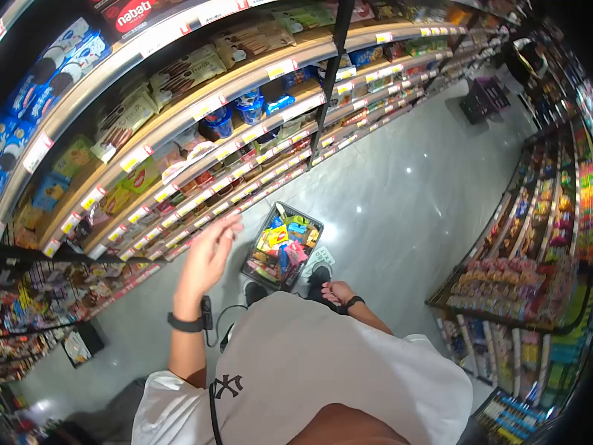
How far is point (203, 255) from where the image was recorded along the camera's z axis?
1.144 ft

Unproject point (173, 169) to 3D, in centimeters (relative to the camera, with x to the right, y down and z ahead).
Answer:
(-40.9, -18.0, 66.7)

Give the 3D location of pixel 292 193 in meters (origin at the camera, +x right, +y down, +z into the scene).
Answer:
(-0.026, -0.207, 1.610)

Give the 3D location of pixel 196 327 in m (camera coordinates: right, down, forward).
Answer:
(-0.171, 0.185, 0.342)

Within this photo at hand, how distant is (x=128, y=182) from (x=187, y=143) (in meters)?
0.25

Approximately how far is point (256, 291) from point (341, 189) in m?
0.95

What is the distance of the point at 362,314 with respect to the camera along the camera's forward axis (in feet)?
1.91

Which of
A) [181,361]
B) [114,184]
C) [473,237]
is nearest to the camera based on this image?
[181,361]

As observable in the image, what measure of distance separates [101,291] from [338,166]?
2.10m

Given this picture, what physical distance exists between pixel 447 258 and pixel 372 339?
175.3cm

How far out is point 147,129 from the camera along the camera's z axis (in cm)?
44.7

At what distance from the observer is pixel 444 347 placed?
4.713 feet

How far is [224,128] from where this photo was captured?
2.156ft

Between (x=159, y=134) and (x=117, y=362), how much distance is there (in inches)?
84.75

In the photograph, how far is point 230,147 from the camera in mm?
747

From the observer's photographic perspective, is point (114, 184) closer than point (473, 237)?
Yes

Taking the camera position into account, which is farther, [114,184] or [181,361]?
[114,184]

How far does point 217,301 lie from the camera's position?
1.43 m

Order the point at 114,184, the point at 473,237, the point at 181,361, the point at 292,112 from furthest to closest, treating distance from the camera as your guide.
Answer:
the point at 473,237 > the point at 292,112 > the point at 114,184 > the point at 181,361

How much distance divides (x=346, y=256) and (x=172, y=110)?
4.613 ft

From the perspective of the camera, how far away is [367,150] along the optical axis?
1703mm

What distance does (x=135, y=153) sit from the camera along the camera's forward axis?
1.504 ft
